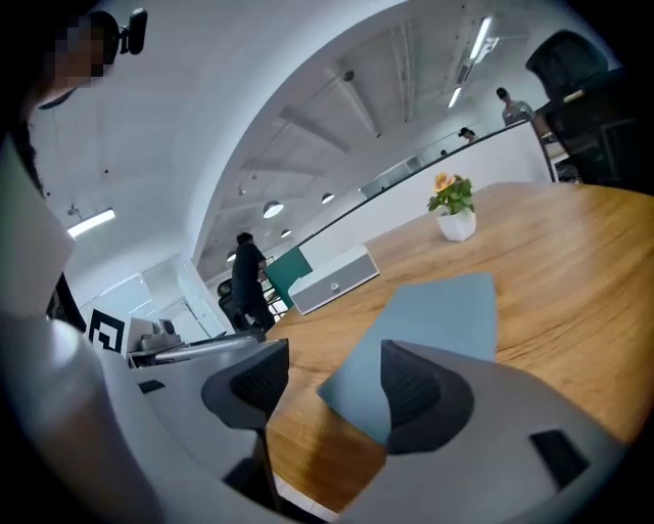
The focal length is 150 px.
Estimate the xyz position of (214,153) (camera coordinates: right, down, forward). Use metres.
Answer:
(-1.328, -1.268, 1.296)

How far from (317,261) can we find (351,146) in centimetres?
528.9

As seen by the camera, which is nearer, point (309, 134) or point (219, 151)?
point (219, 151)

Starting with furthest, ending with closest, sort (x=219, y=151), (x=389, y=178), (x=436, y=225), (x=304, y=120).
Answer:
(x=389, y=178) > (x=304, y=120) > (x=219, y=151) > (x=436, y=225)

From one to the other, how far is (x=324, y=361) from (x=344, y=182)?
235.18 inches

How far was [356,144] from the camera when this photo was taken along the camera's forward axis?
4534 millimetres

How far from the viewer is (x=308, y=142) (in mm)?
3380

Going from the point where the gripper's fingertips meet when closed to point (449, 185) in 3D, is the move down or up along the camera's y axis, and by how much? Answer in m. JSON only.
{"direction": "up", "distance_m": 0.213}

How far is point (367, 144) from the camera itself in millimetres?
4416

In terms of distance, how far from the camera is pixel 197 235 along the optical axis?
2.142 metres

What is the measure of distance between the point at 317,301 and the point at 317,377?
0.235 meters

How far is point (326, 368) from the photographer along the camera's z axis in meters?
0.195

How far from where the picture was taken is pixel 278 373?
0.247 feet

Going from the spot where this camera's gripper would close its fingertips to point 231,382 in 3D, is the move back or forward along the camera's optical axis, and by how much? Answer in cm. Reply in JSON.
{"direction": "back", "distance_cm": 6.2}

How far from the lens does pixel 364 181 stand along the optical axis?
5028 millimetres

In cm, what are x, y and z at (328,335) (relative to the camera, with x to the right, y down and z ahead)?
(-0.2, 13.5, 27.4)

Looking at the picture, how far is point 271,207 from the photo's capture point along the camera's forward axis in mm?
3321

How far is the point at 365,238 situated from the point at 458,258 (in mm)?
767

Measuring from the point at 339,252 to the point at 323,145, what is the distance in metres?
4.297

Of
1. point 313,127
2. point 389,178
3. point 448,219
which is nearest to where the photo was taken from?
point 448,219

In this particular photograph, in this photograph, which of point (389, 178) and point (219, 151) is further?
point (389, 178)

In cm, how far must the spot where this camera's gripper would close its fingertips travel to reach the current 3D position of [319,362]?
14.8

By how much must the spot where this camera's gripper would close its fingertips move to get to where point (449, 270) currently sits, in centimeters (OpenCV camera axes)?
(22.3, -4.0, 13.2)

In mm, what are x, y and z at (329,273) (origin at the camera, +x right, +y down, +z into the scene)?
(0, 27, 401)

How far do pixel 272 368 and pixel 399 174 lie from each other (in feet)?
19.993

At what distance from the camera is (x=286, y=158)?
3541mm

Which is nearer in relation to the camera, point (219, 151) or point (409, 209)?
point (409, 209)
